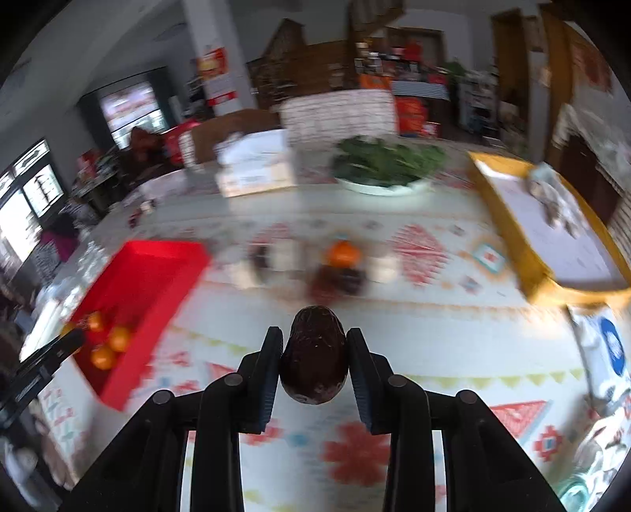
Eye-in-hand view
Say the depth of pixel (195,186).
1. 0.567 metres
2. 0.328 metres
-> 1. 0.567 metres
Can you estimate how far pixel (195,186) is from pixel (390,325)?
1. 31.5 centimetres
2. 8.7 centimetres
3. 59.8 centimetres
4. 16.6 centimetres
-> 3. 59.8 centimetres
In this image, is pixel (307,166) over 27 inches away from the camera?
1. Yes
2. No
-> 2. No
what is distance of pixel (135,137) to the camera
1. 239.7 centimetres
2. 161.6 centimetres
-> 1. 239.7 centimetres
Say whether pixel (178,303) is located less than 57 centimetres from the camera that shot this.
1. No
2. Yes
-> 2. Yes
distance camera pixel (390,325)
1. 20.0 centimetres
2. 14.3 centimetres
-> 1. 20.0 centimetres
